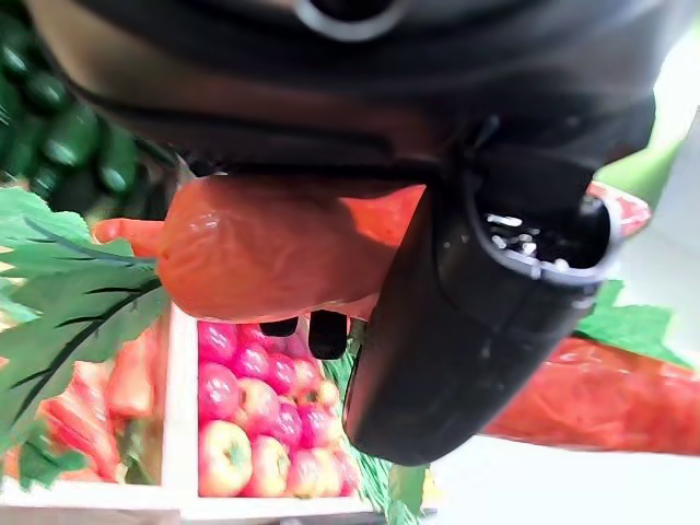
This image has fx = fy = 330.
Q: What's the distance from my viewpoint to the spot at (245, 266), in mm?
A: ~79mm
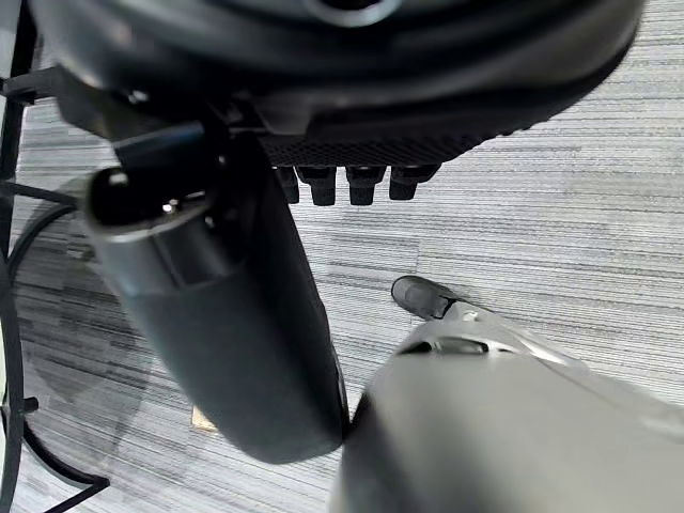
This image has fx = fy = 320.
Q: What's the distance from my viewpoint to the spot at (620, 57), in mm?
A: ~60mm
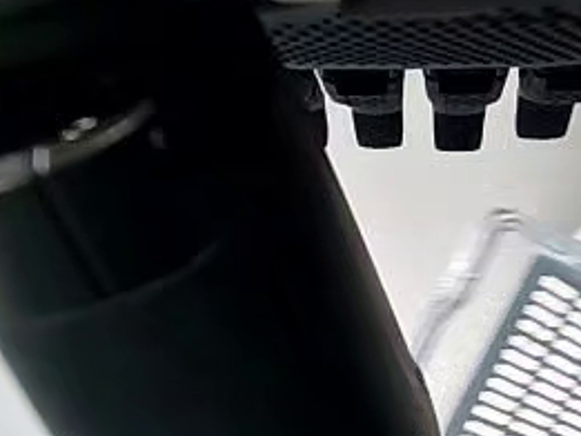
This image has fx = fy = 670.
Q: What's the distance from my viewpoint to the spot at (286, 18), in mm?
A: ~66mm
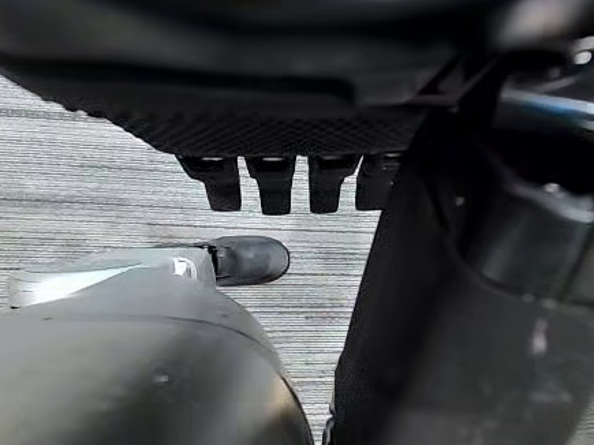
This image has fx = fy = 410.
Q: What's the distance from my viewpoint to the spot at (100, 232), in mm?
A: ~562mm
